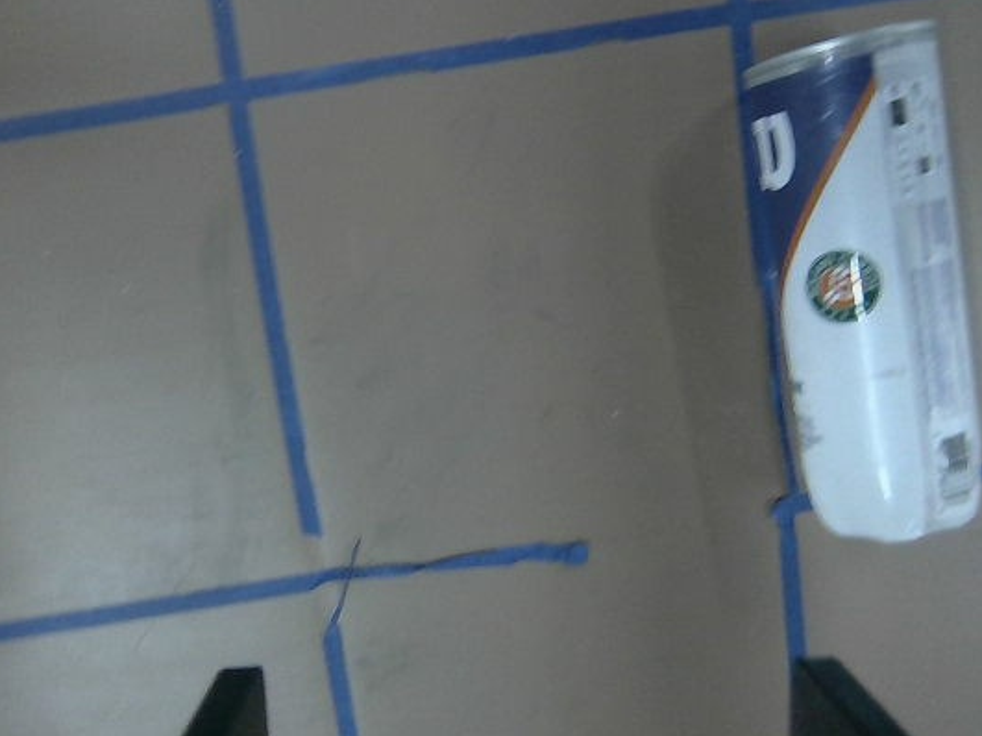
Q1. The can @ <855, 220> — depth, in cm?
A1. About 35.2cm.

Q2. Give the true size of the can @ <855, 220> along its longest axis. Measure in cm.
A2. About 21.4cm.

